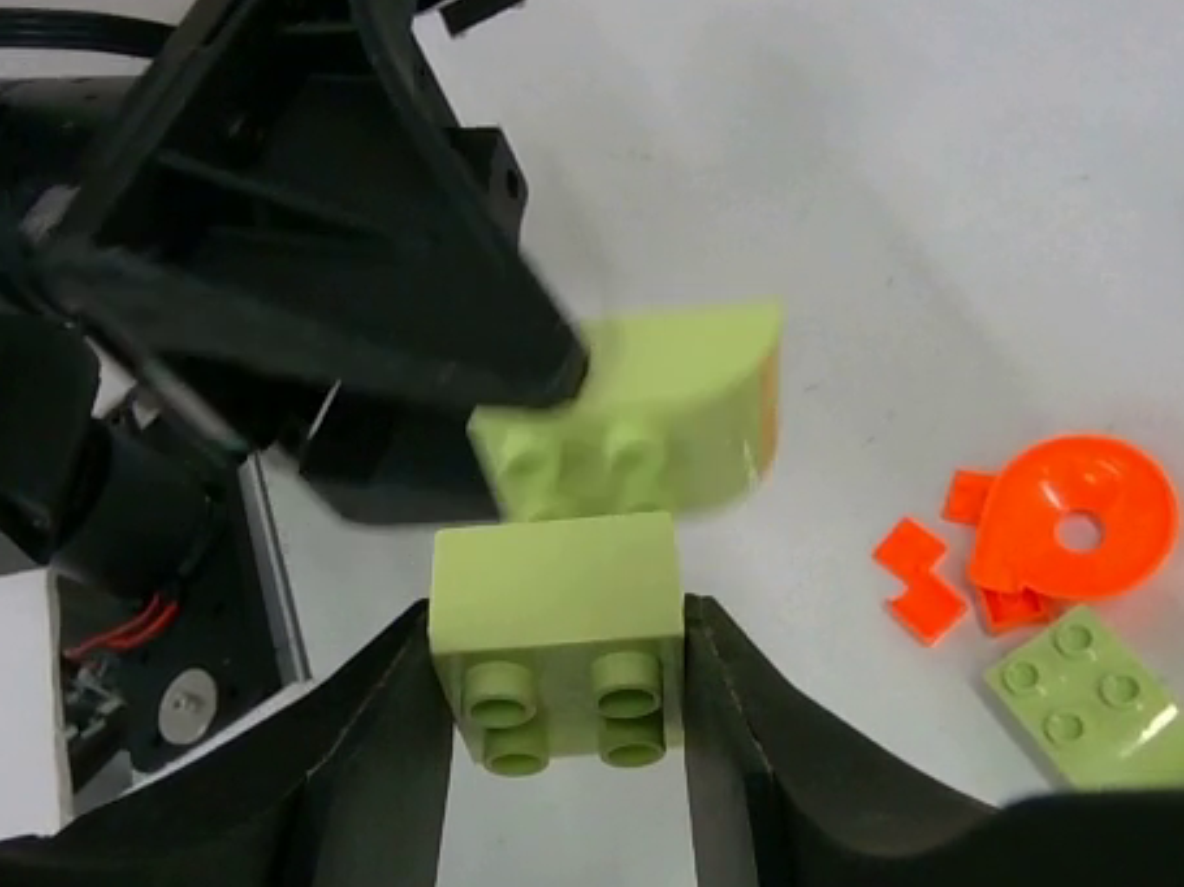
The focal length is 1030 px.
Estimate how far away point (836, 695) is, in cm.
29.9
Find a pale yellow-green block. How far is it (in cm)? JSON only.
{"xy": [558, 607], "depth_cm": 12.9}
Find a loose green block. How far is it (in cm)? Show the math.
Location: (1096, 695)
Edge pixels: (1052, 769), (1157, 676)
Size in the image = √((1157 − 1052)² + (769 − 676)²) = 140 px
Physical size ≈ 3.4 cm
Depth = focal length × physical size / size in the image = 1030 × 3.4 / 140 = 25.0 cm
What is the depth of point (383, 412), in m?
0.204
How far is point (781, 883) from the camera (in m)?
0.063
